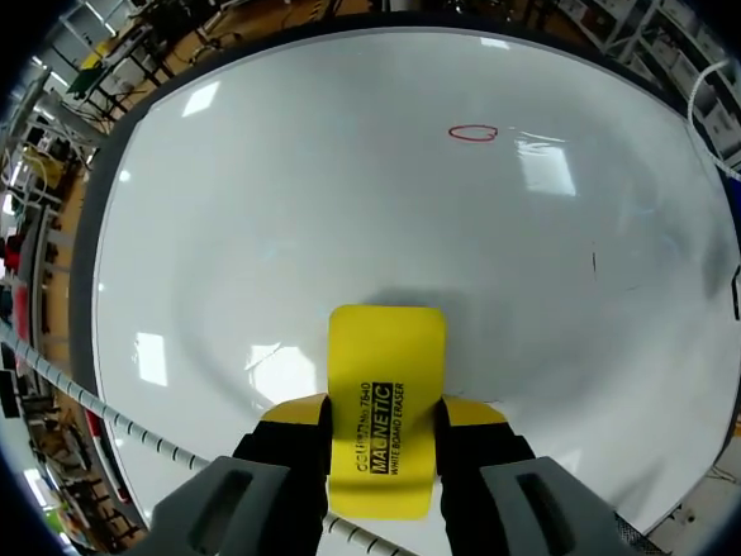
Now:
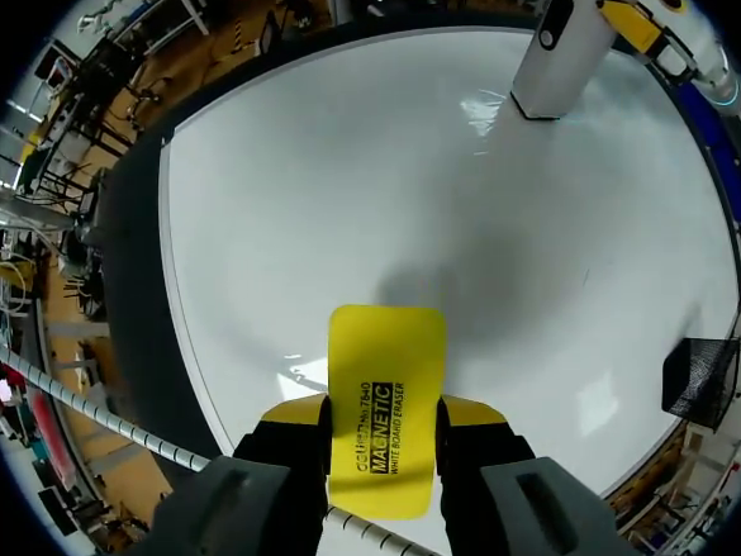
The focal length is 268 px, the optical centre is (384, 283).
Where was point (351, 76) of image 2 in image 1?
[272, 79]
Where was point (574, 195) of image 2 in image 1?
[478, 280]
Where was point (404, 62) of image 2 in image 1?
[334, 64]
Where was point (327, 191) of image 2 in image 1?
[186, 206]
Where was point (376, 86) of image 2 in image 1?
[284, 92]
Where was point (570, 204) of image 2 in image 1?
[461, 293]
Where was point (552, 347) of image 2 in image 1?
hidden
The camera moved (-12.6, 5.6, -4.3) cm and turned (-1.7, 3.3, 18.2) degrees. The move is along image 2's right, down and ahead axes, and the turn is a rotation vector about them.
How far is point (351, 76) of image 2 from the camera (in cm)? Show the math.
Match in image 1: (272, 79)
Lens distortion: too large to triangulate
Depth by eye ≈ 19.8 cm
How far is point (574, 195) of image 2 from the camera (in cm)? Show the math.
Match in image 1: (478, 280)
Lens distortion: too large to triangulate
Depth by eye ≈ 17.9 cm
